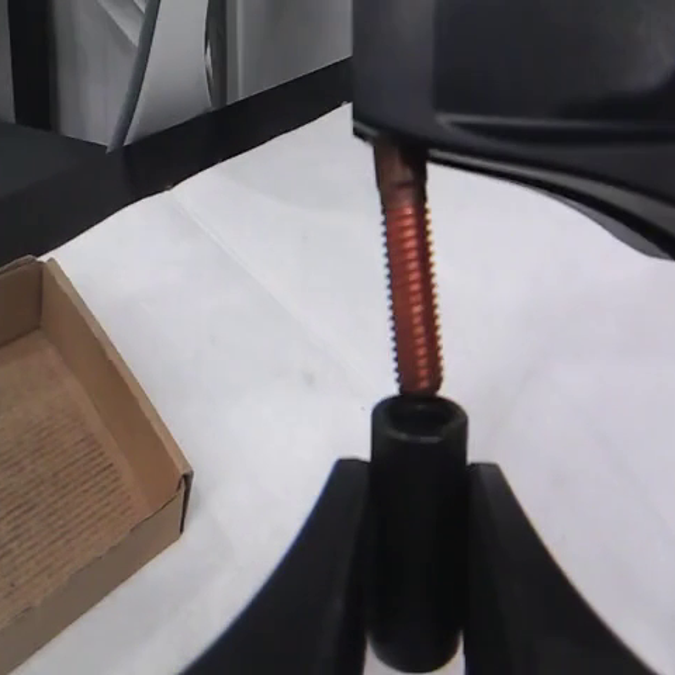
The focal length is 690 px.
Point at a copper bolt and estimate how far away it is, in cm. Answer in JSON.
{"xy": [409, 281], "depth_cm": 10.6}
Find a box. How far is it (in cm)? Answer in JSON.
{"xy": [44, 464], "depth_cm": 30.1}
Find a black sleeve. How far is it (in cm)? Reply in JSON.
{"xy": [415, 535], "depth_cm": 10.2}
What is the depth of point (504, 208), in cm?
48.7
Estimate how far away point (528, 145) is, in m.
0.10
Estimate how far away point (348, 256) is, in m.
0.43
